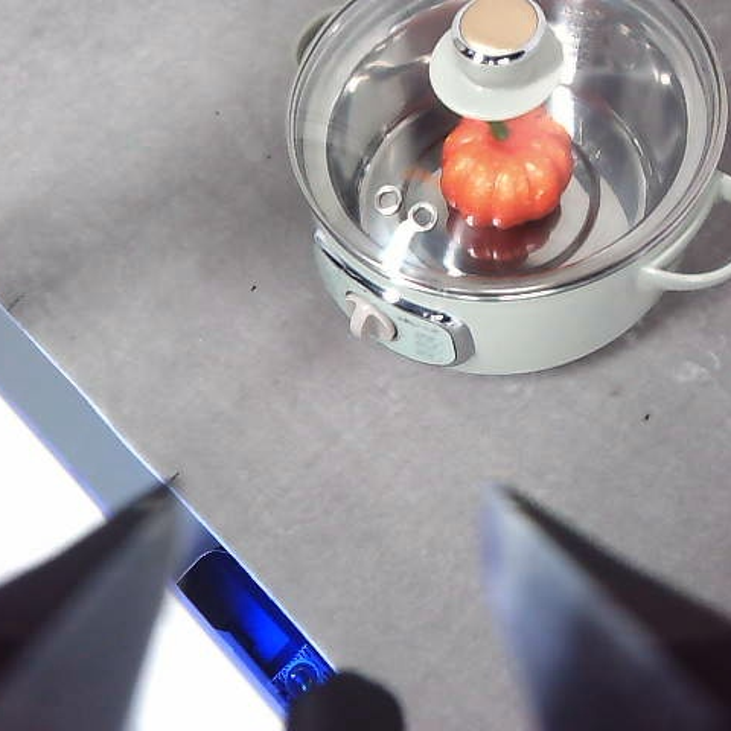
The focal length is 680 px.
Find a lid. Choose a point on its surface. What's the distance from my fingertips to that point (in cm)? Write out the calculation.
Where the fingertips would meet: at (332, 495), depth ≈ 13.4 cm
Lid: at (360, 114), depth ≈ 47.0 cm
Forward = object depth - fingertip depth = 47.0 - 13.4 = 33.6 cm
Right of the fingertips ≈ 1.8 cm
Down from the fingertips ≈ -19.6 cm
Distance = sqrt(forward^2 + right^2 + down^2) = sqrt(33.6^2 + 1.8^2 + (-19.6)^2) = 38.9 cm
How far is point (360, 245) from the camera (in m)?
0.382
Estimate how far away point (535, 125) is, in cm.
41.2
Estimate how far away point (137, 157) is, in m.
0.612
